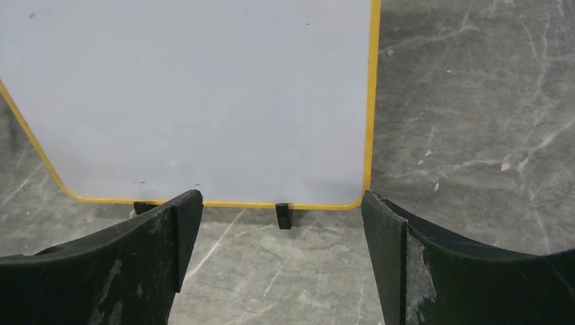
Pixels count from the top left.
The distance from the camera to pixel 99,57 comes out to 9.8 inches.
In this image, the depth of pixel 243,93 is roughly 9.8 inches.
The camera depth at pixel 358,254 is 11.9 inches.
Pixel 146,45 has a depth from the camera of 9.3 inches.
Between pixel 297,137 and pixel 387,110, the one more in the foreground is pixel 297,137.
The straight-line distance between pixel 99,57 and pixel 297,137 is 7.2 inches.
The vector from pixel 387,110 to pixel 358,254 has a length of 6.9 inches.
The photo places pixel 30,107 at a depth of 11.2 inches.
